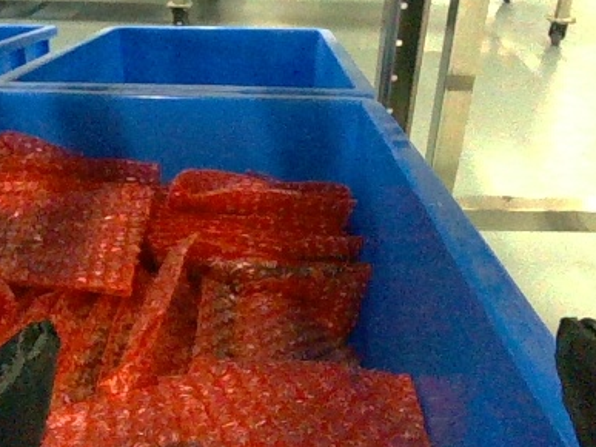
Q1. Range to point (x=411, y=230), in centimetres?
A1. The camera is 31.6 centimetres from point (x=411, y=230).

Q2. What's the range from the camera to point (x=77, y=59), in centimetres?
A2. That's 73.3 centimetres.

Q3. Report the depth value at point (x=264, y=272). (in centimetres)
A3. 41.6 centimetres from the camera.

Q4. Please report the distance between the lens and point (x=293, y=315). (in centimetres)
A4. 40.0 centimetres from the camera.

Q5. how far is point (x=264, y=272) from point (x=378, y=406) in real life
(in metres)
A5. Approximately 0.160 metres.

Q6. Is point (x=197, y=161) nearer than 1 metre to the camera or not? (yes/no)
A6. Yes.

